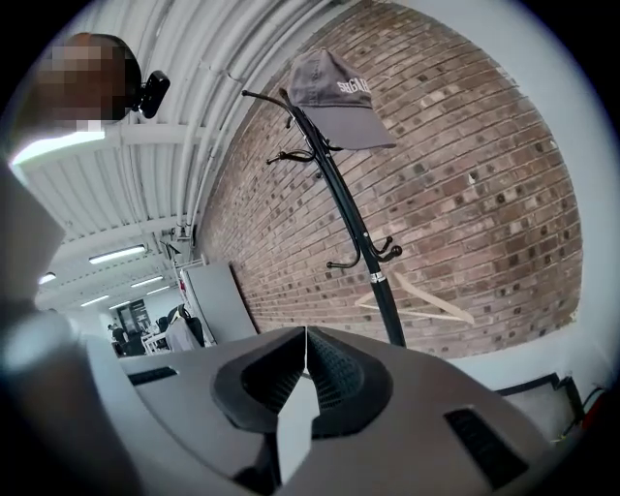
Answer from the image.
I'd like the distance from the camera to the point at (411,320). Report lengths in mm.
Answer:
610 millimeters
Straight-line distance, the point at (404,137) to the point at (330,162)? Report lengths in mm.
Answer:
421 millimeters
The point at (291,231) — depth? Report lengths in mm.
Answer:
1001 millimeters
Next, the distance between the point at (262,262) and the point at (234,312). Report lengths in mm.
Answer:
820 millimeters
